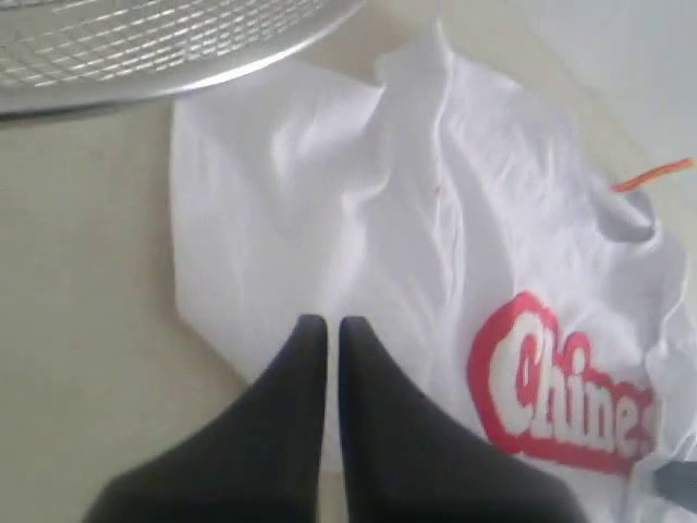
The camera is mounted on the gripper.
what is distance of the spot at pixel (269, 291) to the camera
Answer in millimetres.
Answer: 210 millimetres.
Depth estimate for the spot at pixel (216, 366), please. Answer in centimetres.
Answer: 19.0 centimetres.
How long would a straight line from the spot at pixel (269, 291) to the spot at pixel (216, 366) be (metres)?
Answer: 0.036 metres.
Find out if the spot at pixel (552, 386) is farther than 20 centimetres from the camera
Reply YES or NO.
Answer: YES.
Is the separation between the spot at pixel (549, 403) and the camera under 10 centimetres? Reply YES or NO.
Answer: NO.
